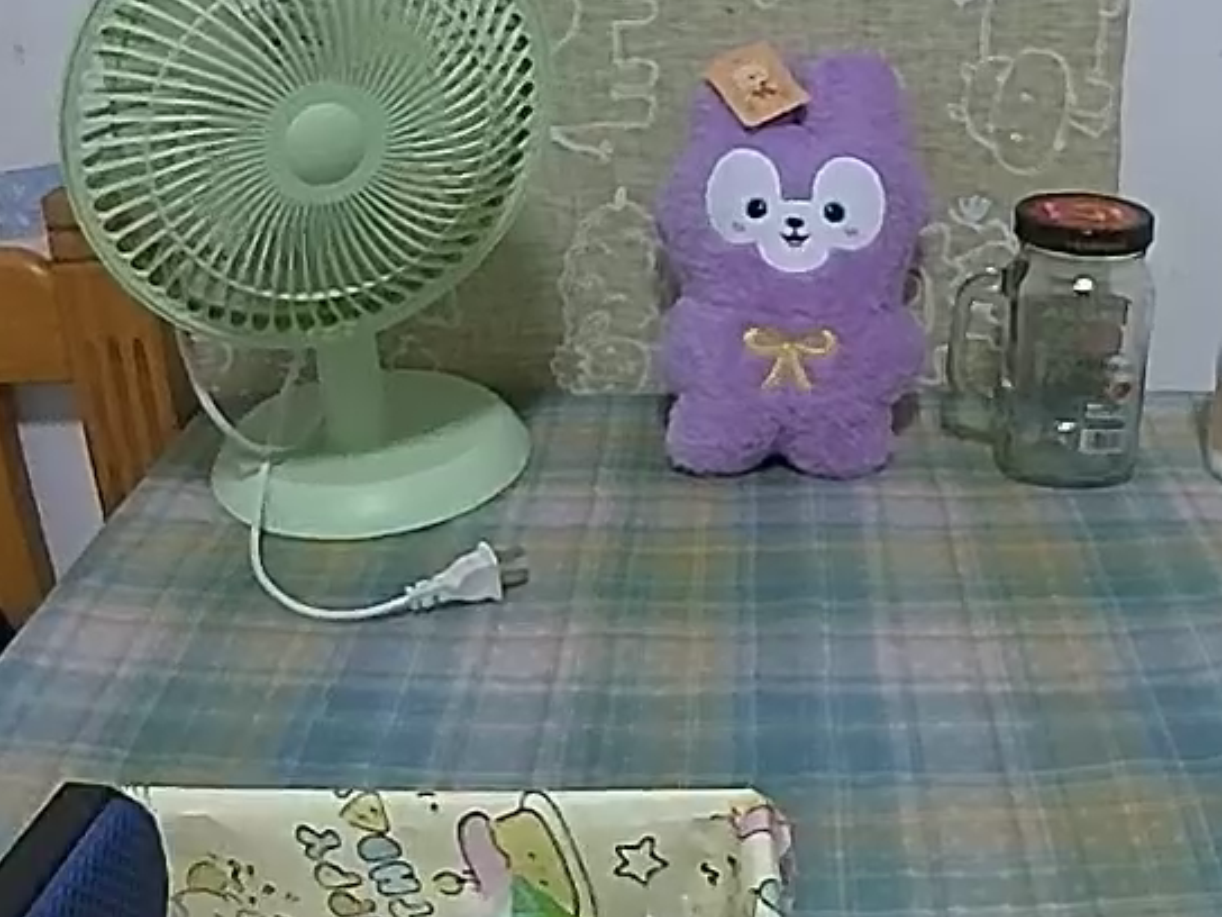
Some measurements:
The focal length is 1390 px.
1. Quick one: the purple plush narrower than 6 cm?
No.
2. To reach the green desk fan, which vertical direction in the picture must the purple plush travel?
Up.
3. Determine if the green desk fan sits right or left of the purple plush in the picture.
Left.
